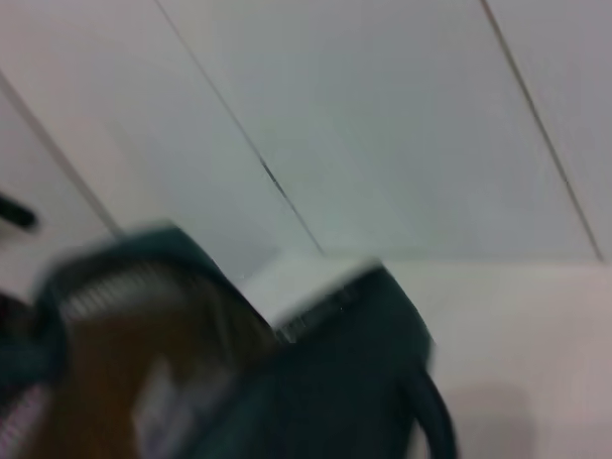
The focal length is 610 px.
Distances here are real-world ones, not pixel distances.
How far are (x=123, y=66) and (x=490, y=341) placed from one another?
1.971 feet

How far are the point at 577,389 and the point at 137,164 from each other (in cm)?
81.2

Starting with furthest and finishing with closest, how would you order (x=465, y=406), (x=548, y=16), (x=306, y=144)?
(x=306, y=144) → (x=465, y=406) → (x=548, y=16)

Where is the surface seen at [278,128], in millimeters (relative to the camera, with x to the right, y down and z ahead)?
(-30, -110, 666)

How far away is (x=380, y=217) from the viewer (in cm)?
64.8

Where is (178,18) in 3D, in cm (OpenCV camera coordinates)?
(-13.6, -22.7, 66.4)

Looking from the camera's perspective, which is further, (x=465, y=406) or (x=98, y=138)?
(x=98, y=138)

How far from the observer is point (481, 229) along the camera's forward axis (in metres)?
0.559

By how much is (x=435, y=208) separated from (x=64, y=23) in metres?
0.619

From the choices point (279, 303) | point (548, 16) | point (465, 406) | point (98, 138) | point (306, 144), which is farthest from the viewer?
point (98, 138)

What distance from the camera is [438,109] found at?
1.647ft

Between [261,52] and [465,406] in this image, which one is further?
[261,52]

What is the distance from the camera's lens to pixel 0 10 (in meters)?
1.059

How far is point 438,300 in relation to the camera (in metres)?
0.606

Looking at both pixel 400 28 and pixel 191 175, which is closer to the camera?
pixel 400 28

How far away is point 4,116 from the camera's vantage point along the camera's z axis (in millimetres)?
1381

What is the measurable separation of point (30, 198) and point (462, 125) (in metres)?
1.177

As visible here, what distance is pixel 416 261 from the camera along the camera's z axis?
65.8cm

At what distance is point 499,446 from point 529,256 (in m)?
0.188

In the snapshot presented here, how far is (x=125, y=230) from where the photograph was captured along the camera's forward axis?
56.14 inches

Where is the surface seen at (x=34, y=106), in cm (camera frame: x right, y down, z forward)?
(-57.2, -26.0, 131.3)

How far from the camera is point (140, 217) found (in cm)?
124.5

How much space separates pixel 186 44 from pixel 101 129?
0.442 m
